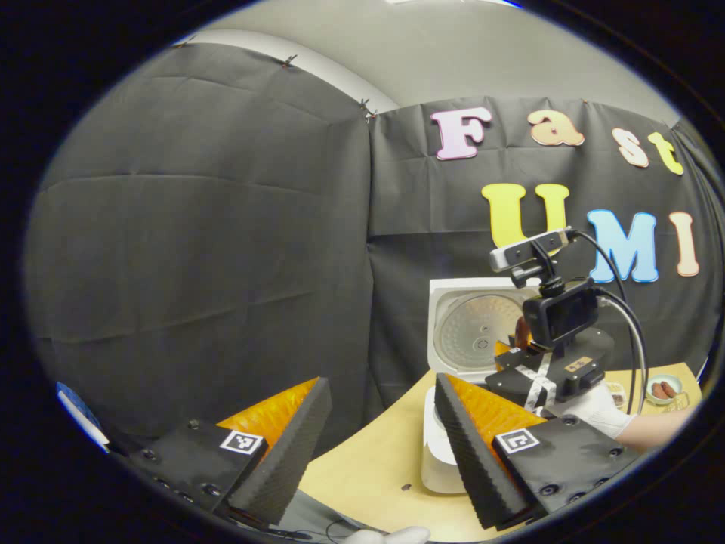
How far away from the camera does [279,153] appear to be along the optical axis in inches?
28.34

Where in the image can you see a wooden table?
(374, 468)

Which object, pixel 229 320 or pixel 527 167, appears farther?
pixel 527 167

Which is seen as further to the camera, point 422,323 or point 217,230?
point 422,323

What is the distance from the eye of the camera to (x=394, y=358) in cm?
109.8

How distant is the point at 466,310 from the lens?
1.496 ft

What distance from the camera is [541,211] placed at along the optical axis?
724mm

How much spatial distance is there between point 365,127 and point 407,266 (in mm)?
923

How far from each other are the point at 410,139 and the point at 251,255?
97.7 cm

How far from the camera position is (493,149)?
81.4cm

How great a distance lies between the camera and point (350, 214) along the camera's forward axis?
1041mm

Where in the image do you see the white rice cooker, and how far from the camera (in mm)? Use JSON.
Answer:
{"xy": [438, 452], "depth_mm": 249}

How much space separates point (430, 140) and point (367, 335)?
1.119 meters

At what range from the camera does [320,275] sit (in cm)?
89.7

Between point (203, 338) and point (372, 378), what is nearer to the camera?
point (203, 338)

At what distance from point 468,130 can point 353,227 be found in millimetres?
771

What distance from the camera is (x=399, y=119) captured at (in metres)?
1.072

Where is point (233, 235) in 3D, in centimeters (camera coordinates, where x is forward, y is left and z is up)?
(61.8, 37.2, 11.9)

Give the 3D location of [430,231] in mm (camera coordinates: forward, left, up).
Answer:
(986, -286, 197)
